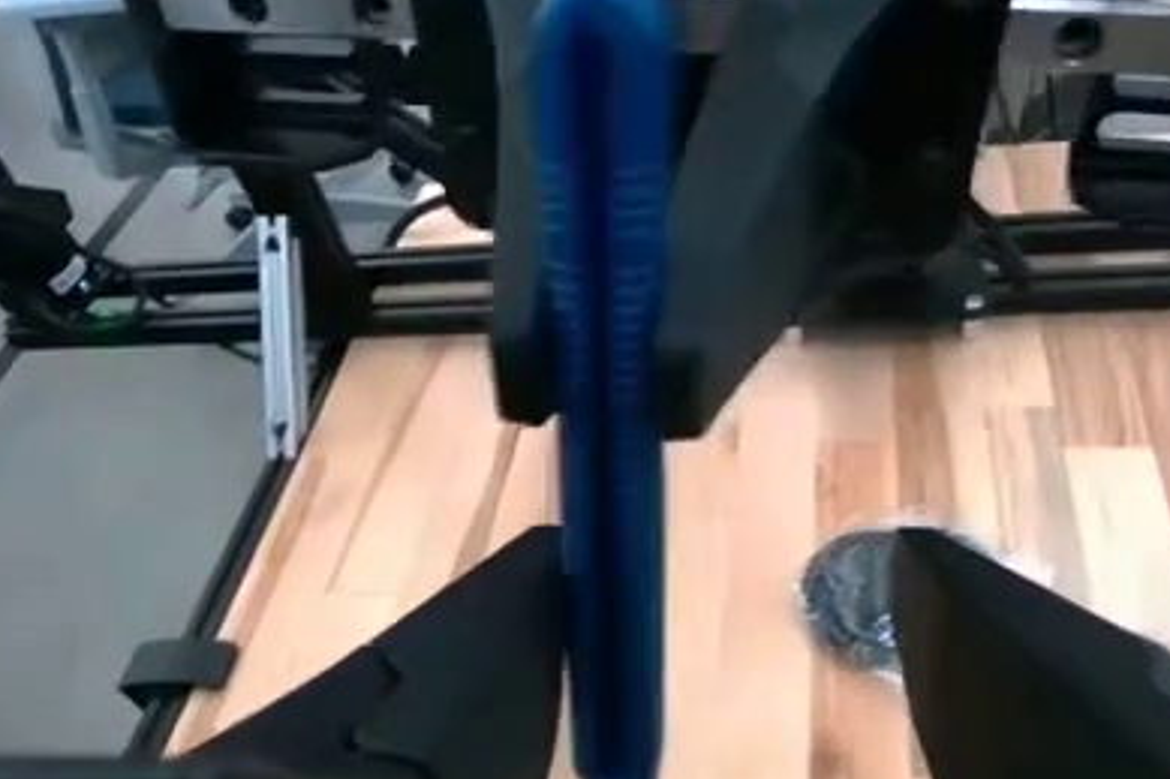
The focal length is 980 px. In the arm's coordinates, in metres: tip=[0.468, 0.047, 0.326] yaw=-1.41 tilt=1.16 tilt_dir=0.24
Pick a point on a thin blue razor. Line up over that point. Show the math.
Thin blue razor: pixel (600, 338)
Where the gripper would land: (732, 566)
Error right in the picture ≈ -0.008 m
Error up in the picture ≈ -0.003 m
Picture right, in the arm's axes = (cos(yaw), sin(yaw)) = (cos(-1.41), sin(-1.41)) = (0.160, -0.987)
Picture up, in the arm's axes = (-sin(yaw), cos(yaw)) = (0.987, 0.160)
Move = error right · picture right + error up · picture up = -0.008 · (0.160, -0.987) + (-0.003) · (0.987, 0.160) = (-0.004, 0.007) m
New position = tip + move = (0.468, 0.047) + (-0.004, 0.007) = (0.464, 0.054) m
Length of the move = √((-0.004)² + 0.007²) = 0.008 m
Lined up to begin with (within 0.02 m)? 0.008 < 0.02, so yes
